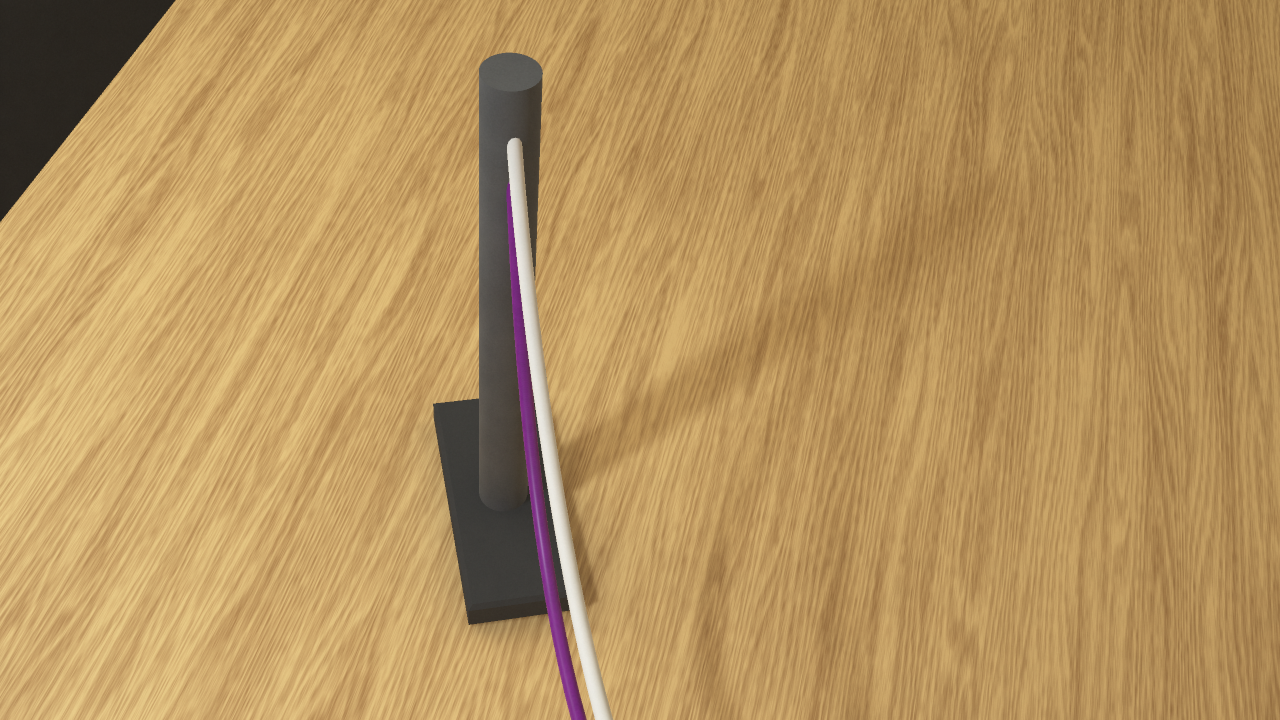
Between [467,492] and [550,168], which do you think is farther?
[550,168]

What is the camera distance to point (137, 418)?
29.78 inches

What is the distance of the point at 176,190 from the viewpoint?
34.25 inches

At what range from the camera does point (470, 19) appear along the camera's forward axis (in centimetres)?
100.2

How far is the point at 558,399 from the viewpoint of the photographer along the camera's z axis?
0.786 m

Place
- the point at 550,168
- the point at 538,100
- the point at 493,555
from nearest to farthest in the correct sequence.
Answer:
the point at 538,100, the point at 493,555, the point at 550,168

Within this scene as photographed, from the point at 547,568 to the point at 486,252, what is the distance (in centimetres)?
12.5

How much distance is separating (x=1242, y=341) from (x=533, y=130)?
48.0 centimetres

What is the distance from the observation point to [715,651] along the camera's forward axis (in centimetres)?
69.1

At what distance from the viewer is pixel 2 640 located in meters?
0.668

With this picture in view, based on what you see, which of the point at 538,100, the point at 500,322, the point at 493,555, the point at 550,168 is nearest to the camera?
the point at 538,100

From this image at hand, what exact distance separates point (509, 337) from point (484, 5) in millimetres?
446

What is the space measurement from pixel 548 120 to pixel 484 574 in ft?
1.132

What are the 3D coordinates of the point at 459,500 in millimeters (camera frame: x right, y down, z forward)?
(-84, 65, 719)

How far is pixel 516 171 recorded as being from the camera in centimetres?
55.7

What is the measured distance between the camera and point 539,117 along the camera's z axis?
557mm

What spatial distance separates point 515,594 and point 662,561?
76 mm

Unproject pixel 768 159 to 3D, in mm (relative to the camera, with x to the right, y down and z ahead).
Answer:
(77, -121, 928)

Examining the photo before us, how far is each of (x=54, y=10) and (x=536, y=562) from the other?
825mm

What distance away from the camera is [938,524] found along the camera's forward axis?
0.750m

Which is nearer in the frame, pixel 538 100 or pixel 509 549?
pixel 538 100

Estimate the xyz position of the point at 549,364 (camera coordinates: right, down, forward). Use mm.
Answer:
(-47, 2, 802)

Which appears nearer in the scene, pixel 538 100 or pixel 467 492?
pixel 538 100
